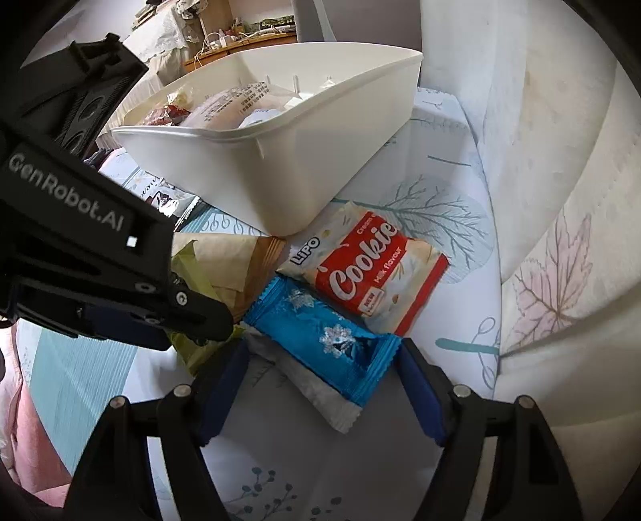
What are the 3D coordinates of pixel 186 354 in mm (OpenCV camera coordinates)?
(-71, 41, 109)

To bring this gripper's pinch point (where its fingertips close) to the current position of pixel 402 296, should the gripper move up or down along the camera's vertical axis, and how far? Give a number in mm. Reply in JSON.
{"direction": "up", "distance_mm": 25}

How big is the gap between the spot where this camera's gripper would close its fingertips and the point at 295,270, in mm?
43

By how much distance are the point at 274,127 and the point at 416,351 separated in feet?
0.37

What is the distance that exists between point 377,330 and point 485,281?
0.08 meters

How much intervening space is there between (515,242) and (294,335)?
5.52 inches

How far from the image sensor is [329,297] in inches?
5.08

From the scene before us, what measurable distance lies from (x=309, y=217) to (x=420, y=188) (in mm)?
93

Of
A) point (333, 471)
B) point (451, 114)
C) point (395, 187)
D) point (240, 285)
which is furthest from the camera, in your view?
point (451, 114)

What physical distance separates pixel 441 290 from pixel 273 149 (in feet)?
0.38

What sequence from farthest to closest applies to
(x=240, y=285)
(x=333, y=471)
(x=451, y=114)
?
1. (x=451, y=114)
2. (x=240, y=285)
3. (x=333, y=471)

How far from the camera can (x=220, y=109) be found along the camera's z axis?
0.15 metres

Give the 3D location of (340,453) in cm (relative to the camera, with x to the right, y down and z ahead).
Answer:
(0.9, 8.8, 9.8)

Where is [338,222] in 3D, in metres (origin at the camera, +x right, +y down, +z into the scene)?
(0.010, -0.033, 0.150)

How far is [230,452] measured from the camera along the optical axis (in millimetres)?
101

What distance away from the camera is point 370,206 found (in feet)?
0.55

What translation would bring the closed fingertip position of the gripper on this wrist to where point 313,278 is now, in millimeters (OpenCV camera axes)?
(-6, -35, 2)

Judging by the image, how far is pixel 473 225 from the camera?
0.495 feet

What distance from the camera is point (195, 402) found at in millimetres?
68

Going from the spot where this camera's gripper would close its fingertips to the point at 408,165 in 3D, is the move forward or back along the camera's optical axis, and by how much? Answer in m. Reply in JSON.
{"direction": "forward", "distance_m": 0.058}

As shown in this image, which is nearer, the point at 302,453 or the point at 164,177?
the point at 302,453

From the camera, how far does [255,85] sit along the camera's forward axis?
0.522 ft

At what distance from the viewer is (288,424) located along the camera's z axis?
0.354 ft

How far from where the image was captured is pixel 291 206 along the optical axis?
133 millimetres

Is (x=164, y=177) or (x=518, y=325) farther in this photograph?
(x=164, y=177)

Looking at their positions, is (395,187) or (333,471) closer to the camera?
(333,471)

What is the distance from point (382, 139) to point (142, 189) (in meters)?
0.28
